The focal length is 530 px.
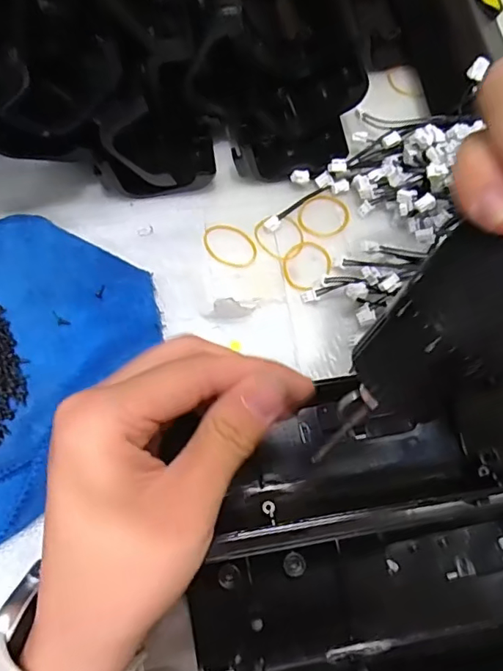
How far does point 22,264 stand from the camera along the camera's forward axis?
30.0 centimetres

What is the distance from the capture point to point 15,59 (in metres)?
0.21

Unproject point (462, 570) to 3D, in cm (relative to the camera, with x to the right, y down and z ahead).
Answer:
(10.1, 11.2, 25.4)

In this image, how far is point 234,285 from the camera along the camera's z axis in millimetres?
311

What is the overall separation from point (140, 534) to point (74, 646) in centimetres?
3.9

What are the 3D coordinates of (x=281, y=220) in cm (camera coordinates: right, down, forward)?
(1.9, -7.0, 32.5)

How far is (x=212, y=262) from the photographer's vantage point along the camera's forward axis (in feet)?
1.03

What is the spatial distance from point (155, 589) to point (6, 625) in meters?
0.06

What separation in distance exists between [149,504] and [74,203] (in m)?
0.22

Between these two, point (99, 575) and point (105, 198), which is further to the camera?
point (105, 198)

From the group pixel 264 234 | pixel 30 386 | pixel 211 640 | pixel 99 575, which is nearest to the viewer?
pixel 99 575

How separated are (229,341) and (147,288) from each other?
5.4 cm

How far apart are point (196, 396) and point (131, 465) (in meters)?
0.03

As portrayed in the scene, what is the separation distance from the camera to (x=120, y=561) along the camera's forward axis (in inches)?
6.41

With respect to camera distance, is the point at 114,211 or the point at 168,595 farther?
the point at 114,211

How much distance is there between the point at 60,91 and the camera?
269 mm

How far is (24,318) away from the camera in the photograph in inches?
11.48

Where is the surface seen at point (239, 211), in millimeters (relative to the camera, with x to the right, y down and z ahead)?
(-7, -76, 326)

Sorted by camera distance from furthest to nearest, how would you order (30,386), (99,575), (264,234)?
1. (264,234)
2. (30,386)
3. (99,575)

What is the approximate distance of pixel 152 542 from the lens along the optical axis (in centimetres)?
16.7

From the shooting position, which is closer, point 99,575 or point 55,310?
point 99,575

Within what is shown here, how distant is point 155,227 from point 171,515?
0.20 meters

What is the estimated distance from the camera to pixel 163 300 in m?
0.30
